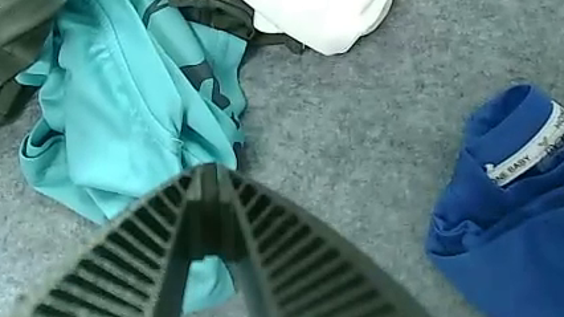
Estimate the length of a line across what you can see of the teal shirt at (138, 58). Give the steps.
True span ≈ 12.4 cm
Edge pixels: (25, 70), (243, 47)
Span in pixels = √((243 - 25)² + (70 - 47)²) = 219 px
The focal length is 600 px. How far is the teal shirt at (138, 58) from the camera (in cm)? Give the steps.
Distance = focal length × true span / span in pixels = 600 × 12.4 / 219 = 34.0 cm
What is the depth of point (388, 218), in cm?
33.0
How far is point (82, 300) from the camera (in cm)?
8.9
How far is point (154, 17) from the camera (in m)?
0.335
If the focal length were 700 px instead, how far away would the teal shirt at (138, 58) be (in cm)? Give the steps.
Distance = focal length × true span / span in pixels = 700 × 12.4 / 219 = 39.6 cm
